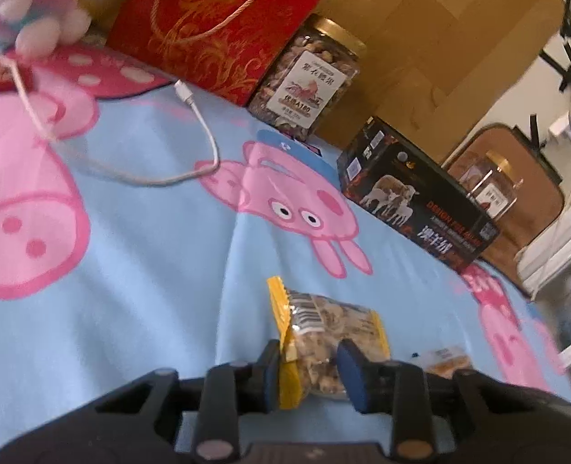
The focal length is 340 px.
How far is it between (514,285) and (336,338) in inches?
24.86

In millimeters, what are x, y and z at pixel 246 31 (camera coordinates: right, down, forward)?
(-49, -234, 342)

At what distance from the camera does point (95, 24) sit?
338 mm

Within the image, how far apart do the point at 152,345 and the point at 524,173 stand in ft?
2.438

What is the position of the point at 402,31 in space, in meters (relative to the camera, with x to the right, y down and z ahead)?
(0.177, -0.329, 0.449)

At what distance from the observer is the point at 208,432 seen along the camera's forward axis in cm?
6.1

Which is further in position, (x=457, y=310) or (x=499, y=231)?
(x=499, y=231)

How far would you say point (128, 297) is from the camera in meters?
0.134

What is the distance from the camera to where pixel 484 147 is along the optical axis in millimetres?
556

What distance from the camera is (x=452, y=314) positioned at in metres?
0.299

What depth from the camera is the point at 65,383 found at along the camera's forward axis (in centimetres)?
9.3

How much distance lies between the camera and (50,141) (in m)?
0.164

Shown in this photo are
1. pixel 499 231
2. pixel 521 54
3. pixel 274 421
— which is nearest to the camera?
pixel 274 421

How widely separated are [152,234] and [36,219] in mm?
63

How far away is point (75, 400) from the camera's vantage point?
3.58 inches

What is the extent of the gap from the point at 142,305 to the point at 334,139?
0.494m

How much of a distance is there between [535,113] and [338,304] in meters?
0.651

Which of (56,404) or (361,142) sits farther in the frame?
(361,142)

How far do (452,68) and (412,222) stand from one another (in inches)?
12.93

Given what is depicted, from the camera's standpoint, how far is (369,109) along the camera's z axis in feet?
1.765

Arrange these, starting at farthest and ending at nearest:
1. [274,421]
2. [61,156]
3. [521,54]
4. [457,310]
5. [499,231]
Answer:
[521,54] > [499,231] > [457,310] > [61,156] > [274,421]

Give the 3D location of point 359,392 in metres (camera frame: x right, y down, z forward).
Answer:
(0.024, 0.051, 0.098)
